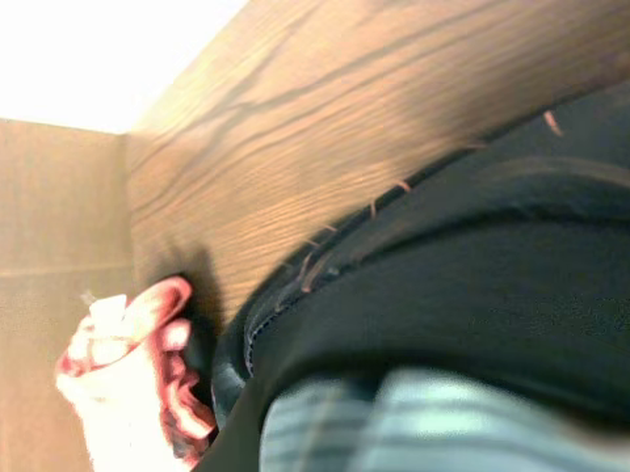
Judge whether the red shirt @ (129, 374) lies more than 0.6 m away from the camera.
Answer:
No
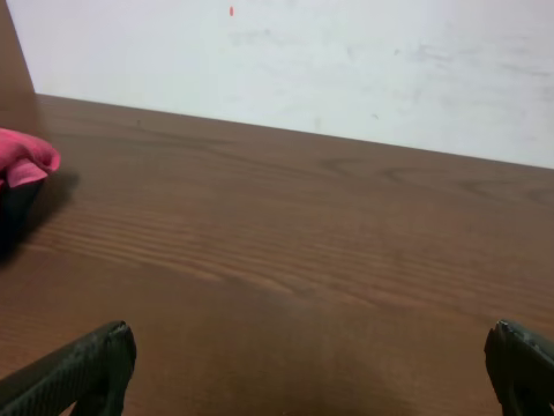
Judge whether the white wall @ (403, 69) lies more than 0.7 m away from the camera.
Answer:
No
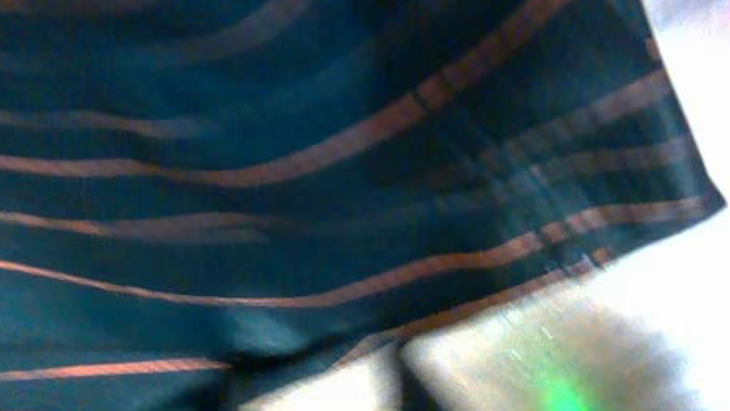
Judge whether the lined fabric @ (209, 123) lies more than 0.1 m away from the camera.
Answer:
No
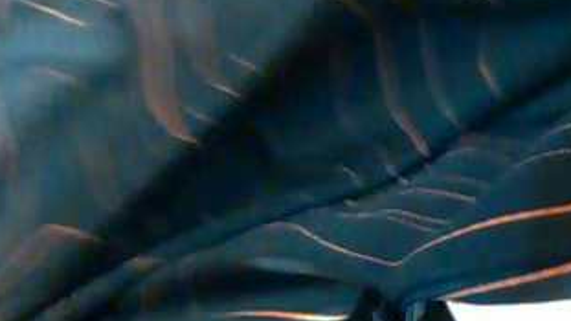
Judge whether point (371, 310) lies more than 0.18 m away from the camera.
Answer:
No
